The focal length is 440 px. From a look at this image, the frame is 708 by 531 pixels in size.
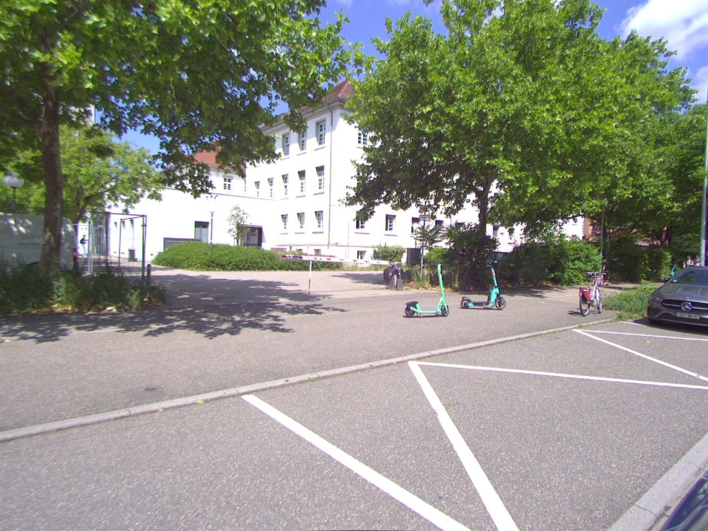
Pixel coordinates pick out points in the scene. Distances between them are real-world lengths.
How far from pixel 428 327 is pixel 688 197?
55.1 feet

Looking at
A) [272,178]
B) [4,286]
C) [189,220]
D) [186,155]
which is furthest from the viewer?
[272,178]

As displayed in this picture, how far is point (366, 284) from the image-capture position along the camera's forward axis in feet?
52.9

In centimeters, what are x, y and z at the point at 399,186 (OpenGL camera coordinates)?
(187, 313, -1807)

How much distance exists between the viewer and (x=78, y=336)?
6.30 m

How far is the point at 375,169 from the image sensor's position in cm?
1852

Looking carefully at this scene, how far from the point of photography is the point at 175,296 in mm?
11035

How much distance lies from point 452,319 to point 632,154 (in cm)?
1811

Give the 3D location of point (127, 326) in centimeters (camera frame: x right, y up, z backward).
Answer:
(-363, -94, -713)

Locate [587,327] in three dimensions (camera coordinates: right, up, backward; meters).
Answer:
(5.04, -1.27, -9.39)

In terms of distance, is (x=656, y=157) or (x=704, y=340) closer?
(x=704, y=340)

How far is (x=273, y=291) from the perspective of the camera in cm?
1289

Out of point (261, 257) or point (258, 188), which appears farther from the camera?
point (258, 188)

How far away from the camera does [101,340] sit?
614 cm

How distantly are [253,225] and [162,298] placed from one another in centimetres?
2658

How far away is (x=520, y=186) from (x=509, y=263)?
6.05m

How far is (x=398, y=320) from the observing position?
8.75m

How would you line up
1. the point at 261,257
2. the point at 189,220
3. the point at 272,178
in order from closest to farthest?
the point at 261,257, the point at 189,220, the point at 272,178

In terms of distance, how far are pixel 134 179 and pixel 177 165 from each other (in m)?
10.3

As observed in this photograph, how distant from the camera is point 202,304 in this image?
9.84m

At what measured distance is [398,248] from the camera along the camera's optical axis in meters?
31.8

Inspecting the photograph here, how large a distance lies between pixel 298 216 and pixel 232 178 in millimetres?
27124

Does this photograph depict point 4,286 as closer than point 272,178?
Yes
